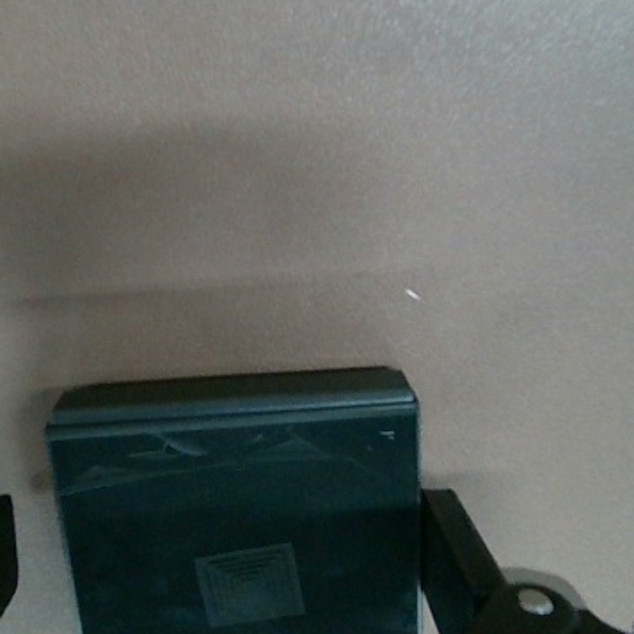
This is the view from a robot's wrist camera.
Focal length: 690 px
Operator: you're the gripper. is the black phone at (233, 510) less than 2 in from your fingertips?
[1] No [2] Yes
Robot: [2] Yes
